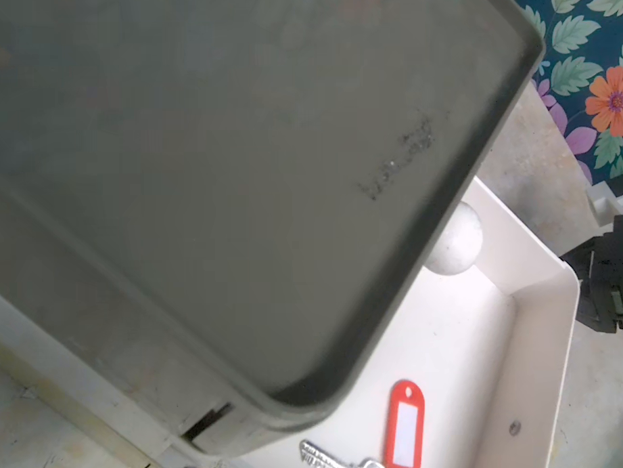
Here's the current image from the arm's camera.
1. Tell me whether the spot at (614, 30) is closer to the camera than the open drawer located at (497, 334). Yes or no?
No
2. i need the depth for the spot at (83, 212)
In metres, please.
0.097 metres
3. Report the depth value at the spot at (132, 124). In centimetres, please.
10.9 centimetres
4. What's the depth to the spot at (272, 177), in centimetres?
11.5 centimetres
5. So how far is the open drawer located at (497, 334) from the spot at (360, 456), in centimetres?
12.1 centimetres
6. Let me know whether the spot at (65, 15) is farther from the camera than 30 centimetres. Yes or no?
No
